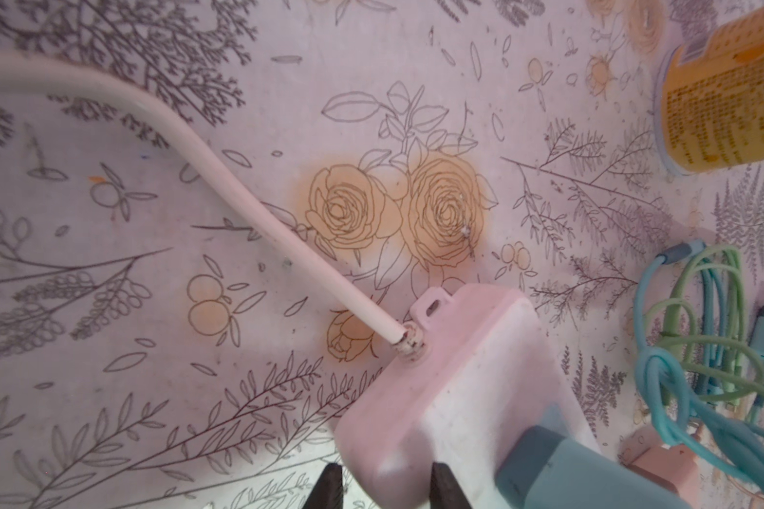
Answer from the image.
image from the wrist: is it up or down to get on the orange can seen at (738, 99)
Use a full sentence. Judging by the wrist camera, the tool tip reaches alignment with the orange can seen at (738, 99) by moving up.
Please tell me the depth of the orange can seen at (738, 99) as seen from the camera. Answer in cm. Use a full sentence. Along the camera's viewing axis, the orange can seen at (738, 99) is 16.4 centimeters out.
What's the sideways correction so the jaws line up with the orange can seen at (738, 99)? Answer in cm. Use a full sentence. To be in line with the orange can seen at (738, 99), the fingertips should slide 17.8 centimeters to the right.
